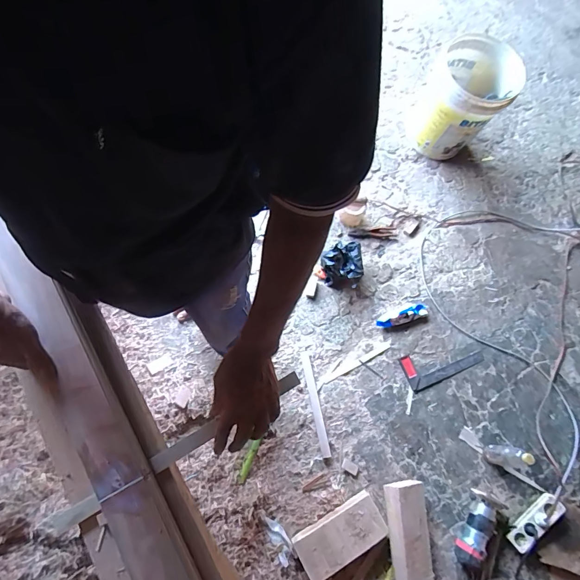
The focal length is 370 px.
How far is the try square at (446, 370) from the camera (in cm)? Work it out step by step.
Opposite edges: (409, 384), (481, 352)
Real size ≈ 28.4 cm
Size in the image = √((481 − 409)² + (384 − 352)²) = 79 px
Distance = focal length × real size / size in the image = 370 × 28.4 / 79 = 133.0 cm
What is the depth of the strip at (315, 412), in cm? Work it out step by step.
Opposite edges: (304, 351), (327, 460)
Real size ≈ 37.6 cm
Size in the image = √((327 − 304)² + (460 − 351)²) = 111 px
Distance = focal length × real size / size in the image = 370 × 37.6 / 111 = 125.3 cm
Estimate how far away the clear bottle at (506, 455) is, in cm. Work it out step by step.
Opposite edges: (482, 453), (535, 460)
Real size ≈ 16.5 cm
Size in the image = √((535 − 482)² + (460 − 453)²) = 53 px
Distance = focal length × real size / size in the image = 370 × 16.5 / 53 = 115.2 cm
